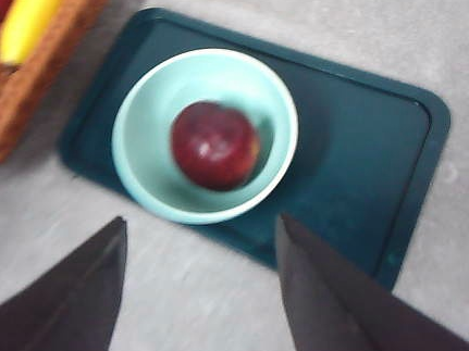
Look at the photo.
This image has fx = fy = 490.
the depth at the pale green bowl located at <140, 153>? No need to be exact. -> ~34 centimetres
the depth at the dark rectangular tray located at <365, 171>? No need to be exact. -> ~34 centimetres
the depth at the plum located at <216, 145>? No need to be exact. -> ~31 centimetres
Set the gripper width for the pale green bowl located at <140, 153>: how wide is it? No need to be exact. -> ~12 centimetres
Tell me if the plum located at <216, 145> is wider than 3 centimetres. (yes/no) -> yes
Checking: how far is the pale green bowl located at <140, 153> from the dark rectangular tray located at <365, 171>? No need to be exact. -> ~16 centimetres
